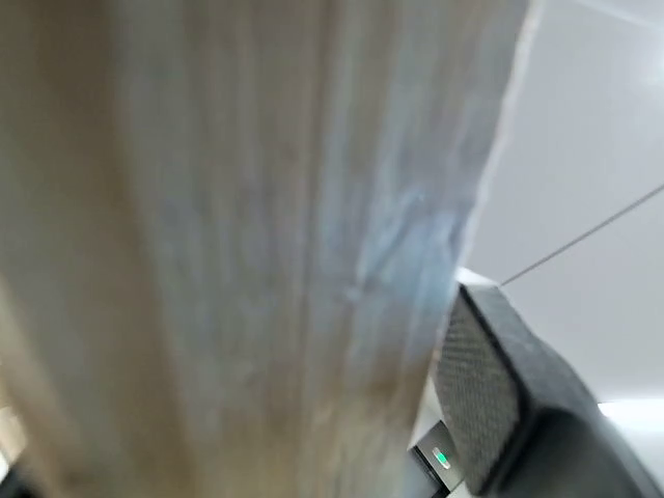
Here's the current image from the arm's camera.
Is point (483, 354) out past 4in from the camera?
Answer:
no
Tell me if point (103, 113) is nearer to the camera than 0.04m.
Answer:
yes
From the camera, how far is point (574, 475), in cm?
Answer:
4.5cm
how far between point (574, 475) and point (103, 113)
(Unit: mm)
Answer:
73mm
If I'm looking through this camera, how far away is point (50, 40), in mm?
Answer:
25mm
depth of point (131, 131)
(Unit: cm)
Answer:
2.9cm
